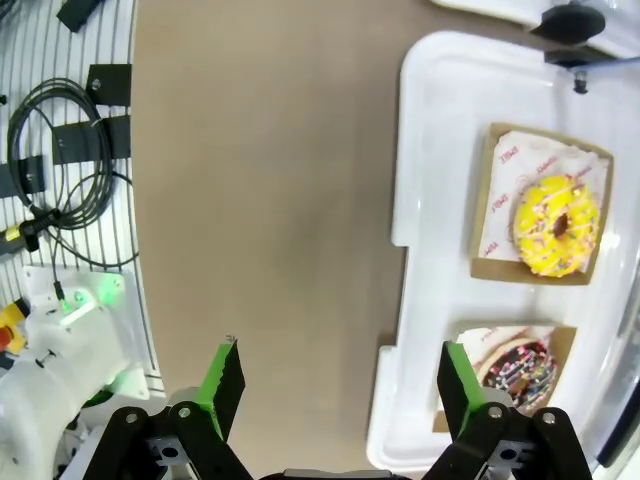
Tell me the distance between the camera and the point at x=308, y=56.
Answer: 0.274 m
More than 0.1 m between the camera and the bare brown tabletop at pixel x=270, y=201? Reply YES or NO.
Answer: YES
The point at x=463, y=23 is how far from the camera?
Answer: 0.260 m
